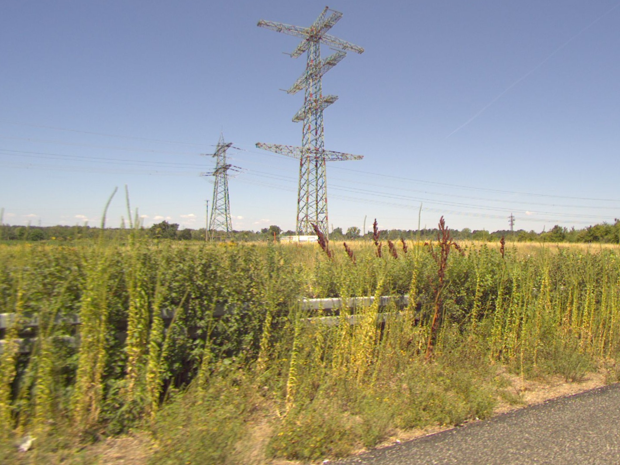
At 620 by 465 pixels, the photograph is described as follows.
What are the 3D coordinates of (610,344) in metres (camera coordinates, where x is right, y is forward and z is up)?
(3.92, 5.32, -1.41)

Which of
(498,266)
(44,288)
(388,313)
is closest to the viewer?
(44,288)

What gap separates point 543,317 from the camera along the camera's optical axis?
17.4 feet

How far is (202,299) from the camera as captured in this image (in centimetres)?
397

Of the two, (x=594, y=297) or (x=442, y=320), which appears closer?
(x=442, y=320)

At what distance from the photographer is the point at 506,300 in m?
5.24

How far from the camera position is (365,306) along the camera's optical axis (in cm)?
432

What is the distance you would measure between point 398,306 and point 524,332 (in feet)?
5.24

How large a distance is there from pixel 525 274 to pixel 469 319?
148 cm

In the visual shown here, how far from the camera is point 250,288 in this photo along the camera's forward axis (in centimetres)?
422

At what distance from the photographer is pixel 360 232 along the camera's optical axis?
4.90 m

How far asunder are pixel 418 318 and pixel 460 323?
1.68ft

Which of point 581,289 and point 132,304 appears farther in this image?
point 581,289

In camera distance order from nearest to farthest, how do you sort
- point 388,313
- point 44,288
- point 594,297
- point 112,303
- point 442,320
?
point 112,303
point 44,288
point 388,313
point 442,320
point 594,297

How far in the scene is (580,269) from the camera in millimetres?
5437

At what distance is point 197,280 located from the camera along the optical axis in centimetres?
401

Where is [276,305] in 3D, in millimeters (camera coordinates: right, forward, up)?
(-310, 4145, -672)

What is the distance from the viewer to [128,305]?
3728 mm

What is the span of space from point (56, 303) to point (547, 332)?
17.6 feet

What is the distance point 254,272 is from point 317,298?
71 cm

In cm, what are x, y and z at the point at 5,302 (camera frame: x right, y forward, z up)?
(-245, 369, -55)

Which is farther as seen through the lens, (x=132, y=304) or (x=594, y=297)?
(x=594, y=297)

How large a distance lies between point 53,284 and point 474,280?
448 cm
